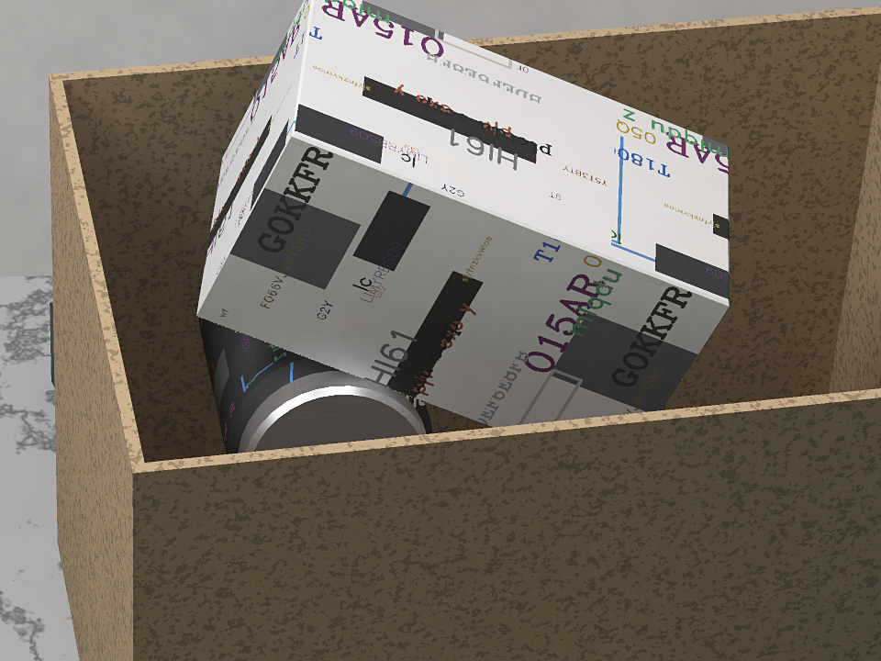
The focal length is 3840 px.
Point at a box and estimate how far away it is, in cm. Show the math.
Position in the image: (465, 226)
Edge pixels: (232, 140), (718, 323)
Span in pixels = sqrt((718 - 232)^2 + (323 - 140)^2) = 519 px
Actual span: about 17.8 cm
Distance from the camera = focal length * actual span / span in pixels = 3840 * 17.8 / 519 = 131.7 cm
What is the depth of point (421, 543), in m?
1.198
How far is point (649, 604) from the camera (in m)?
1.237
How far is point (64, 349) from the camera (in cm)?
133.9
